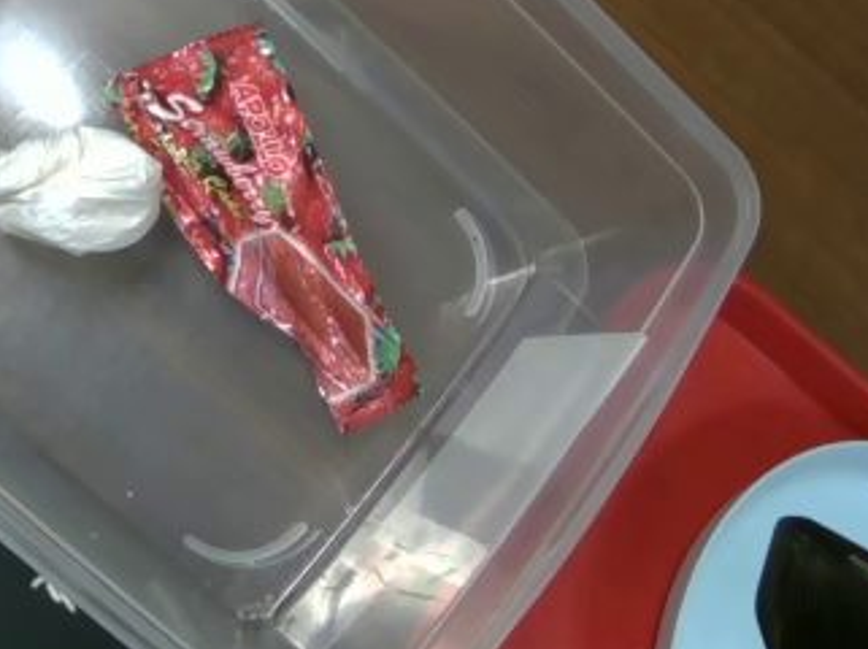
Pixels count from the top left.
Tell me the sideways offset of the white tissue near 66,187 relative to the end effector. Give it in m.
left by 0.077 metres
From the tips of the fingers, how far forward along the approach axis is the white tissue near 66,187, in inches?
6.2 inches
